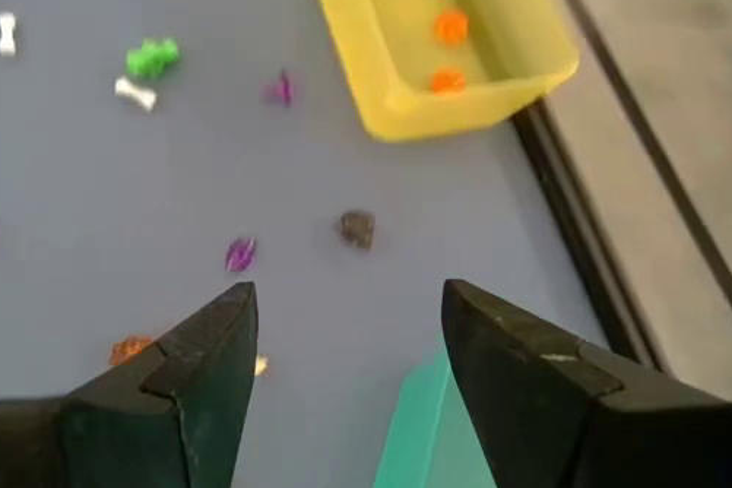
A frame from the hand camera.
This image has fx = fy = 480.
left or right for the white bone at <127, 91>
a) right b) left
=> b)
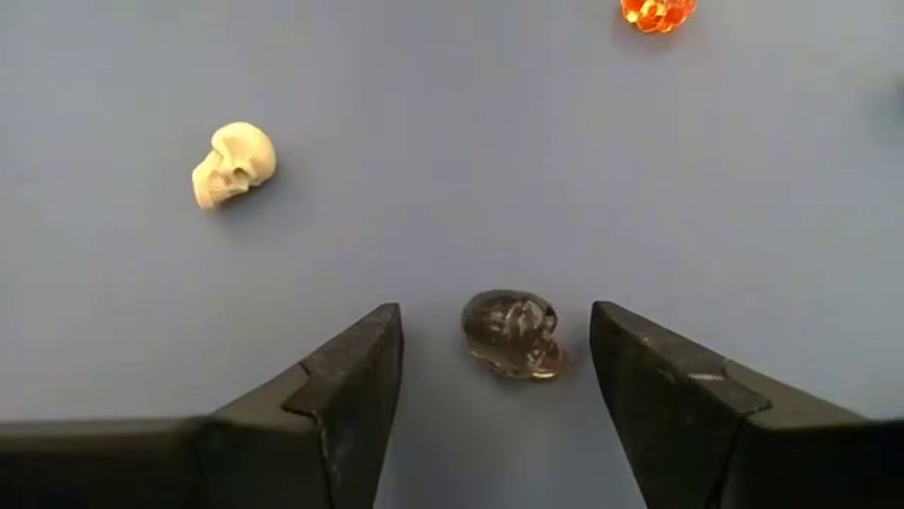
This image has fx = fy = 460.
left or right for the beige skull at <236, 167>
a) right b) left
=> b)
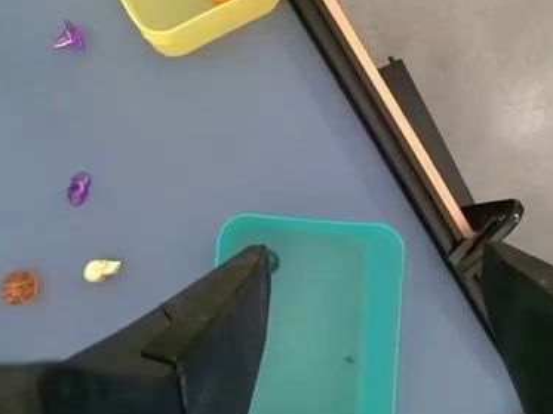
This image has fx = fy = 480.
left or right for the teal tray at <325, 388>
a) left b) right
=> a)
